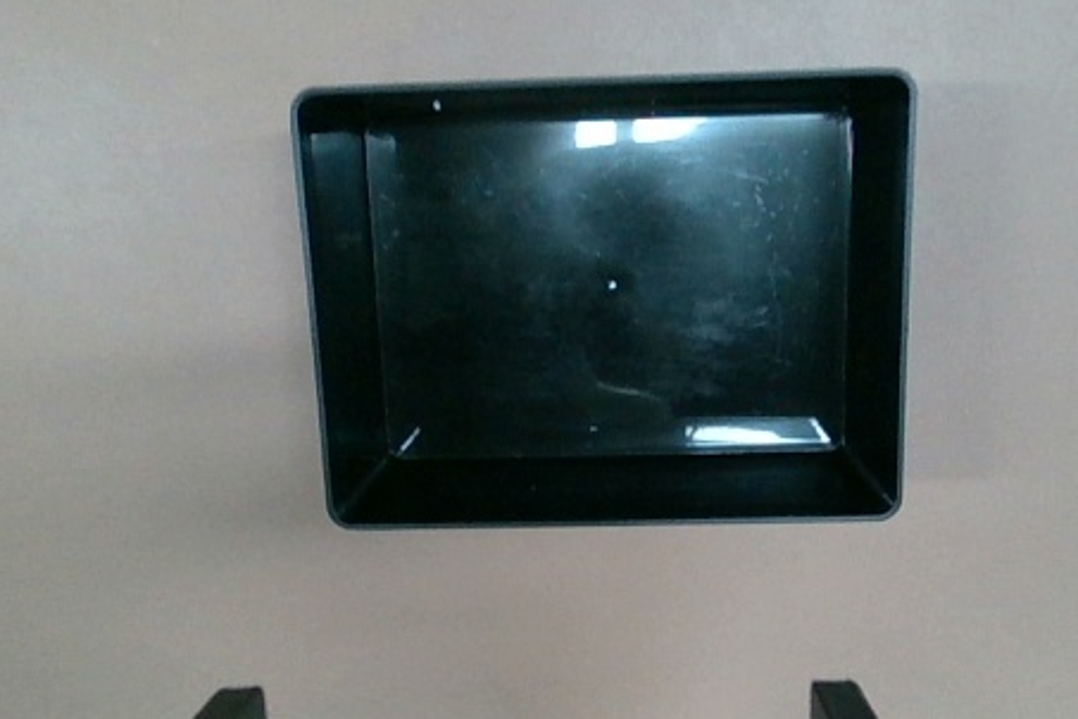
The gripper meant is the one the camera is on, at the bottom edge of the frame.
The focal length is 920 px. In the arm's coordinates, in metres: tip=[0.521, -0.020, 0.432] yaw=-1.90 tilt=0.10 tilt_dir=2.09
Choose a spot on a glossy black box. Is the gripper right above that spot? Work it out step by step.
Glossy black box: at (608, 301)
Where the gripper would land: (622, 326)
Gap right in the picture: about -0.009 m
Gap up in the picture: about 0.016 m
Picture right, in the arm's axes = (cos(yaw), sin(yaw)) = (cos(-1.90), sin(-1.90)) = (-0.323, -0.946)
Picture up, in the arm's axes = (-sin(yaw), cos(yaw)) = (0.946, -0.323)
Move = gap right * picture right + gap up * picture up = -0.009 * (-0.323, -0.946) + 0.016 * (0.946, -0.323) = (0.018, 0.003) m
Goal = tip + move = (0.521, -0.020) + (0.018, 0.003) = (0.539, -0.017) m
Length of the move = sqrt(0.018^2 + 0.003^2) = 0.018 m
Lined up (within 0.02 m)? 0.018 < 0.02, so yes
